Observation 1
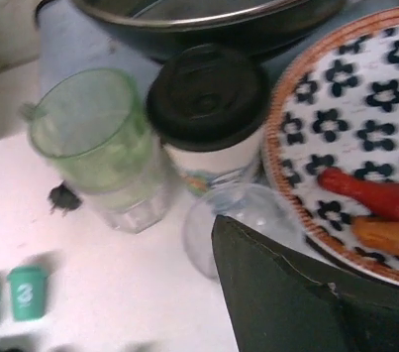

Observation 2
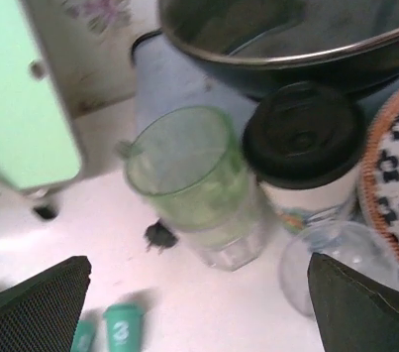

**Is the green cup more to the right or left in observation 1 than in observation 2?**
left

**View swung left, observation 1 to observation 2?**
yes

